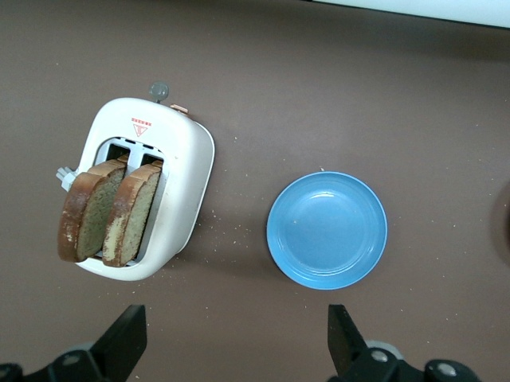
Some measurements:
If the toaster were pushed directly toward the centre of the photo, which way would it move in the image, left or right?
Right.

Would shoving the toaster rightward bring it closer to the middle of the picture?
Yes.

